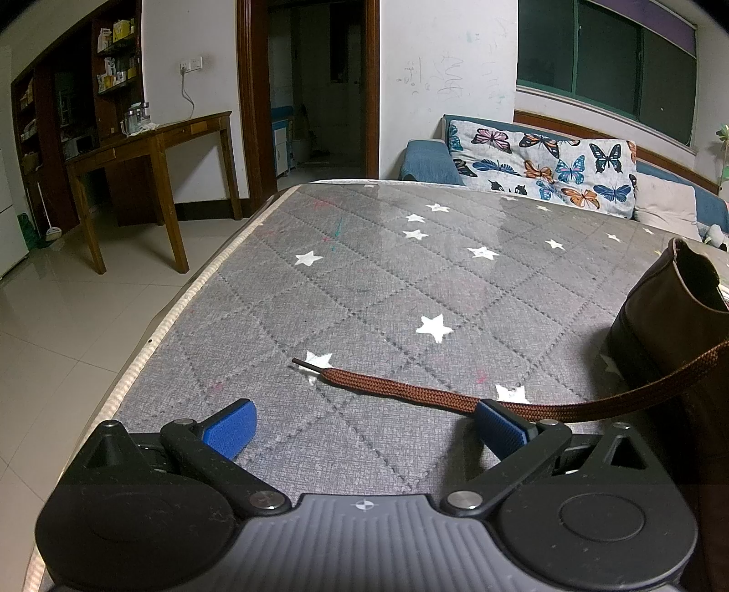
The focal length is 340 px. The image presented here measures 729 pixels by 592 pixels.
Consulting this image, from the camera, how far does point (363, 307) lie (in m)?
0.227

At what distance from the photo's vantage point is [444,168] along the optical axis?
3.825 feet

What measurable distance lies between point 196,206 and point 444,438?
2.598m

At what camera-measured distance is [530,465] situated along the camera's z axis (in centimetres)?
6.9

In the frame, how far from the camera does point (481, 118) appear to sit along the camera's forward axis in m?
1.614

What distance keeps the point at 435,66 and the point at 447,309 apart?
1.910 metres

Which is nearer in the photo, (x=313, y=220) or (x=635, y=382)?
(x=635, y=382)

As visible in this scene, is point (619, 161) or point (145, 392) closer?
point (145, 392)

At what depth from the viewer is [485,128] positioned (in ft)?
4.784

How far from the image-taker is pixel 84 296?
152.7cm

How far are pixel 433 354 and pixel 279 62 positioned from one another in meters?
4.138

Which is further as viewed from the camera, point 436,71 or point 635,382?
point 436,71

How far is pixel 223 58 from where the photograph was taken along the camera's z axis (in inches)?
59.58

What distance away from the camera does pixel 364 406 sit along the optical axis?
163 millimetres

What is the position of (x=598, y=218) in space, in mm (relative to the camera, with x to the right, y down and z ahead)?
(359, -159, 418)

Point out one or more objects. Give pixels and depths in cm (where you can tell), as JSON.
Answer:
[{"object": "brown shoelace", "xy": [409, 390], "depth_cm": 16.8}, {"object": "brown shoe", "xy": [665, 328]}]

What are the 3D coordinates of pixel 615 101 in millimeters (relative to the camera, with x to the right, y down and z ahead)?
(2059, -1814, 1765)

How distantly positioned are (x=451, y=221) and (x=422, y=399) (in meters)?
0.249
